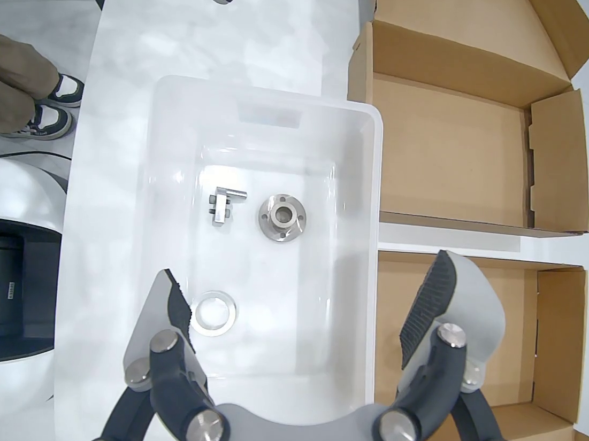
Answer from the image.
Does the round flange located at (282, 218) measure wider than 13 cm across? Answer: Nope
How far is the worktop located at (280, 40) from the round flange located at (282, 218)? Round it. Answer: About 24 cm
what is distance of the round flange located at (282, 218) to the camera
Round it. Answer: About 30 cm
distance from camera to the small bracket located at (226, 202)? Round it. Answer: About 29 cm
